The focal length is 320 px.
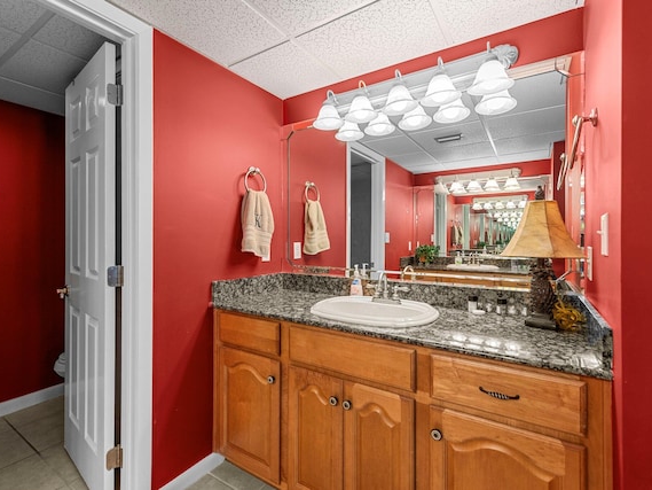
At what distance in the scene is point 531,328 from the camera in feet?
3.96

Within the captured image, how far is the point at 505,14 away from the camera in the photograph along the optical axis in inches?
53.2

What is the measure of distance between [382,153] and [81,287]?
1748 millimetres

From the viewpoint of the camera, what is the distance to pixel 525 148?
5.00ft

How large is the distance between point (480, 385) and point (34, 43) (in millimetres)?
2385

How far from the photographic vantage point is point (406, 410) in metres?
1.13

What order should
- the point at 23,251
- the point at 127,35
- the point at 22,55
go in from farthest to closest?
the point at 23,251 → the point at 22,55 → the point at 127,35

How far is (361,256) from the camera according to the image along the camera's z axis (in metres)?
1.96

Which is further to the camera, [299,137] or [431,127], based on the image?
[299,137]

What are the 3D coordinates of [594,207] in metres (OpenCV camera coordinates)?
(0.89, -0.13, 1.06)

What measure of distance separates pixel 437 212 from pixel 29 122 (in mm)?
2854

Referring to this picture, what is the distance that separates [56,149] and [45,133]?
12 centimetres

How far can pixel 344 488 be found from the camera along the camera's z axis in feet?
4.19

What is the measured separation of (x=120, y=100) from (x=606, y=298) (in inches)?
77.2

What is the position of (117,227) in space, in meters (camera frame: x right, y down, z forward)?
(-0.95, -0.08, 1.51)

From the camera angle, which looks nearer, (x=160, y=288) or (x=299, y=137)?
(x=160, y=288)

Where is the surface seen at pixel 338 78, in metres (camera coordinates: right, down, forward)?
(0.08, -0.98, 1.91)

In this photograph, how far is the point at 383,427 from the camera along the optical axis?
46.5 inches

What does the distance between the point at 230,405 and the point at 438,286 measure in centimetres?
122

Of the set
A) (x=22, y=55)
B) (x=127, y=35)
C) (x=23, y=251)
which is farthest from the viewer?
(x=23, y=251)

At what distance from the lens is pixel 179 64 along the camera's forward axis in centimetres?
160

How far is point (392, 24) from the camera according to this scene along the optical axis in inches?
55.9
